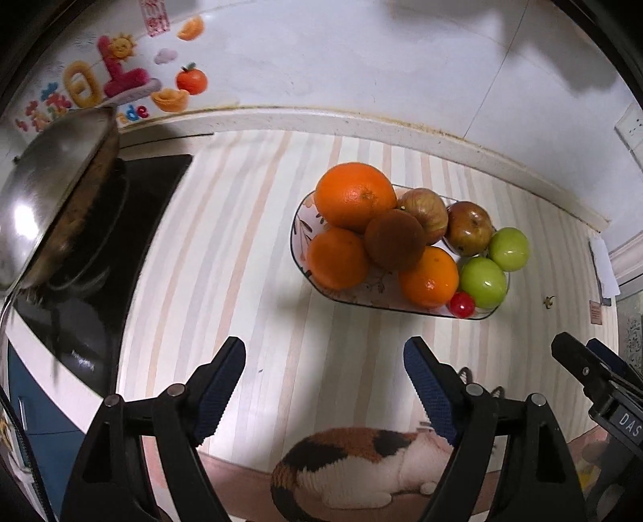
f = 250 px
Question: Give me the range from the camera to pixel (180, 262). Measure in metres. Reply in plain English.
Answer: Seen from the camera, pixel (180, 262) lies at a depth of 0.272 m.

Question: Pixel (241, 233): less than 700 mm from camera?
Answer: yes

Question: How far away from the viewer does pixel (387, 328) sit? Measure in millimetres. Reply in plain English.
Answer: Pixel (387, 328) is at a depth of 253 mm.

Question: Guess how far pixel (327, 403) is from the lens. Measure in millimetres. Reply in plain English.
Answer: Pixel (327, 403) has a depth from the camera of 225 mm.

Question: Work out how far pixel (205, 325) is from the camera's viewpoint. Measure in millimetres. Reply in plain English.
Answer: Seen from the camera, pixel (205, 325) lies at a depth of 248 mm.

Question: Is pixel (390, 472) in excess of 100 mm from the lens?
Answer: yes

